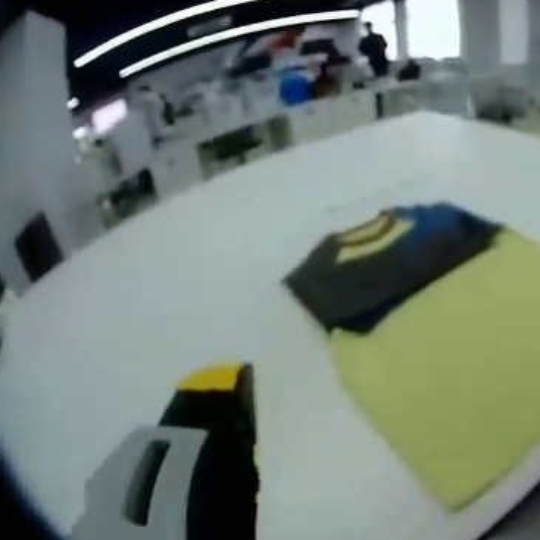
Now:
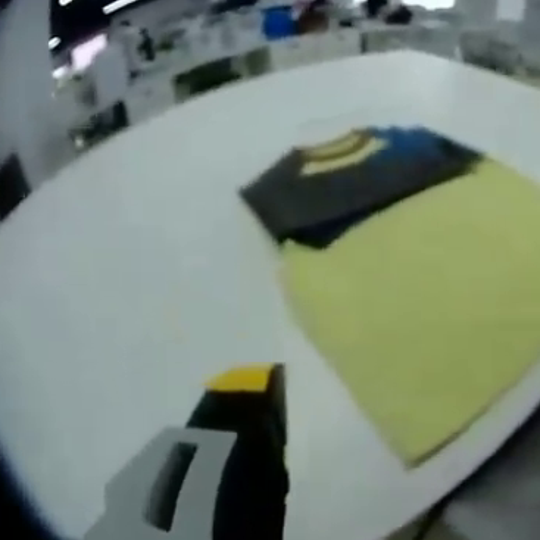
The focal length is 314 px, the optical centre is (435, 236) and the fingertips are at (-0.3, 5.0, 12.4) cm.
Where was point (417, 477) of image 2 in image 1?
[457, 520]
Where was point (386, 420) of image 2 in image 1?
[429, 476]
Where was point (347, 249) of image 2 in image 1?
[389, 334]
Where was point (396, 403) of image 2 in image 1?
[439, 462]
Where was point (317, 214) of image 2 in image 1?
[357, 302]
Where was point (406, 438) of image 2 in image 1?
[447, 489]
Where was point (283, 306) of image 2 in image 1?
[337, 388]
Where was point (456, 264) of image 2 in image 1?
[485, 340]
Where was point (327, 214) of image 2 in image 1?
[367, 301]
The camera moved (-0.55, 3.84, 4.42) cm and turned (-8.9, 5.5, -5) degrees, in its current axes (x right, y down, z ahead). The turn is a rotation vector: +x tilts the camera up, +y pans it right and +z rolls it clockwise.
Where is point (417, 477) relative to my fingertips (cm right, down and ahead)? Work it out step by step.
Same point in image 1: (457, 520)
Lens distortion: too large to triangulate
Estimated depth ≈ 16.4 cm
Right of the camera ≈ -1.2 cm
Down from the camera ≈ 16.1 cm
Offset = (right, down, depth) − fingertips = (-1.2, 16.1, 16.4) − (-0.3, 5.0, 12.4) = (-0.9, 11.1, 4.0) cm
If I closed now, would that point be between the fingertips? no
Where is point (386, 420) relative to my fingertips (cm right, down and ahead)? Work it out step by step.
Same point in image 1: (429, 476)
Lens distortion: too large to triangulate
Estimated depth ≈ 19.2 cm
Right of the camera ≈ -3.5 cm
Down from the camera ≈ 12.9 cm
Offset = (right, down, depth) − fingertips = (-3.5, 12.9, 19.2) − (-0.3, 5.0, 12.4) = (-3.2, 7.9, 6.8) cm
If I closed now, would that point be between the fingertips? no
